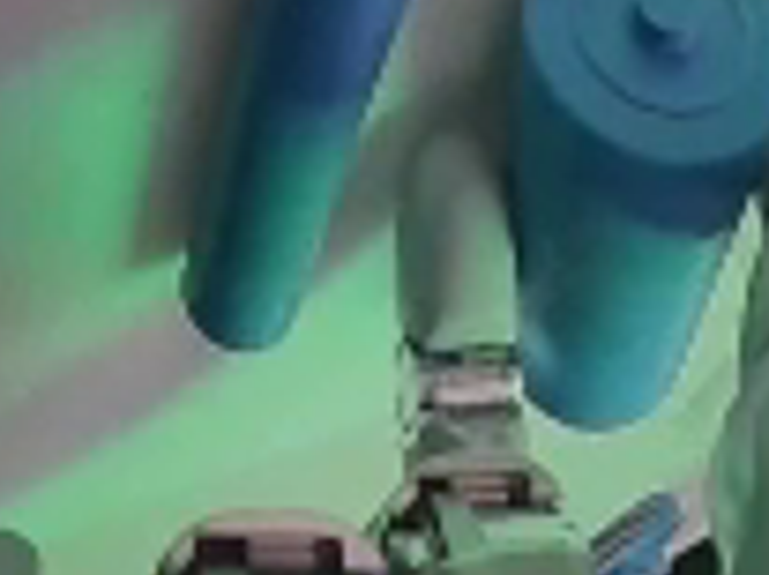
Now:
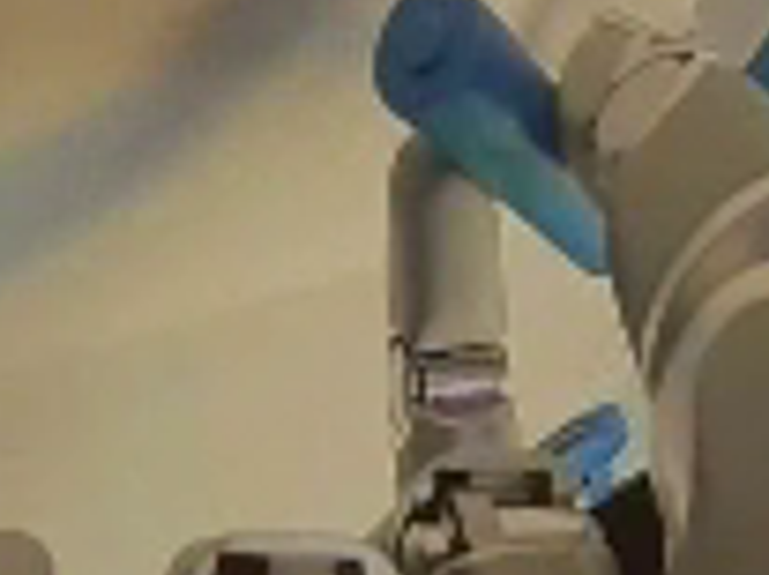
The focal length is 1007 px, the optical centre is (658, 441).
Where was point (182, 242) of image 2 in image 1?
[243, 391]
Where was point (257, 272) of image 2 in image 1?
[320, 413]
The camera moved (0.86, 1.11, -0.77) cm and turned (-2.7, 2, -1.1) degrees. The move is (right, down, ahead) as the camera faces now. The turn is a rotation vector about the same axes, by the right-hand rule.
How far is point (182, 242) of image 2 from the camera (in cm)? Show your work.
Match in image 1: (243, 391)
Lens distortion: too large to triangulate
Depth by eye ≈ 14.8 cm
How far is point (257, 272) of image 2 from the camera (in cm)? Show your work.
Match in image 1: (320, 413)
Lens distortion: too large to triangulate
Depth by eye ≈ 16.8 cm
